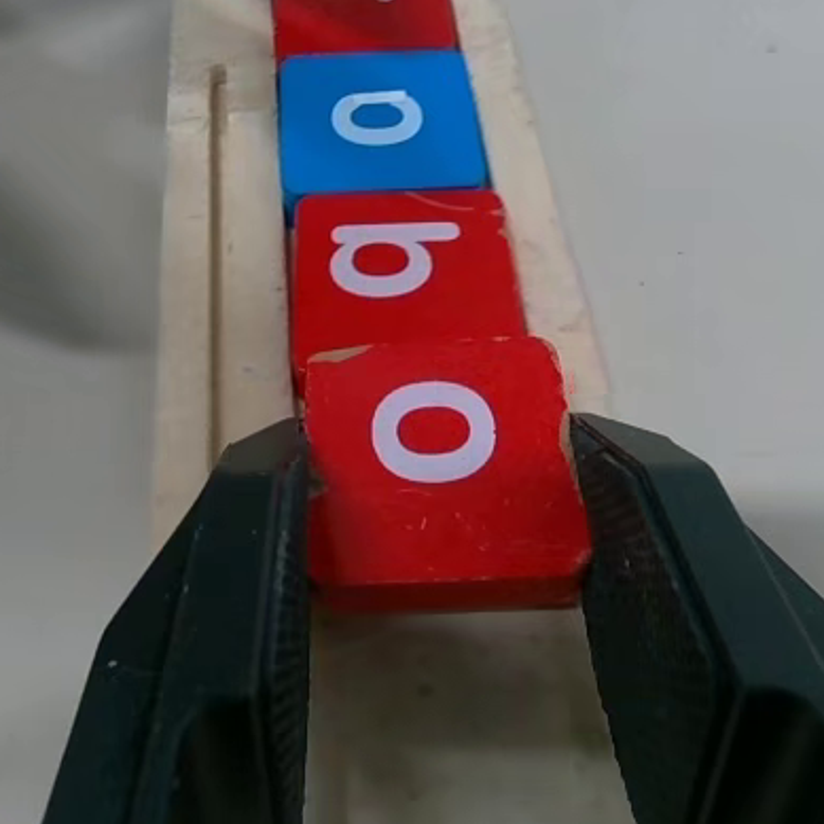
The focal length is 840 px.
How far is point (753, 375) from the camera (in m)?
0.12
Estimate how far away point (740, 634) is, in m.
0.06
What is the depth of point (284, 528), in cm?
7.4
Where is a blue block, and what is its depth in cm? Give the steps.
Pixel: (373, 121)
Endpoints: (281, 138), (476, 108)
Apparent size = sqrt((476 - 281)^2 + (138 - 108)^2) = 197 px
Physical size: about 3.1 cm
Depth = focal length * physical size / apparent size = 840 * 3.1 / 197 = 13.2 cm
